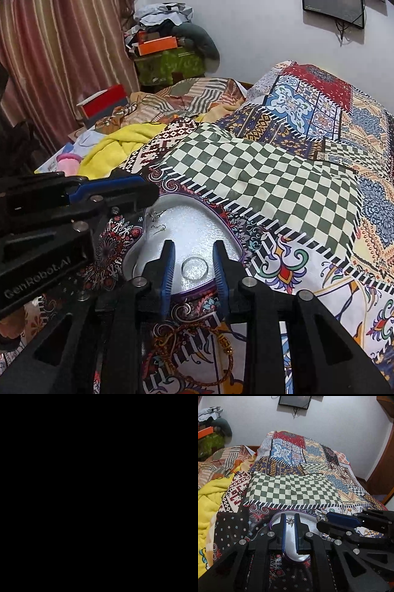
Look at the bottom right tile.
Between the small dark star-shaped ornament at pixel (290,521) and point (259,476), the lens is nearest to the small dark star-shaped ornament at pixel (290,521).
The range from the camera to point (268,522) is one hundred seventy-six millimetres.
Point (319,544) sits sixty-six millimetres from the camera.
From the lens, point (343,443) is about one thousand two hundred ninety-eight millimetres away.
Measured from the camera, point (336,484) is three hundred eleven millimetres away.
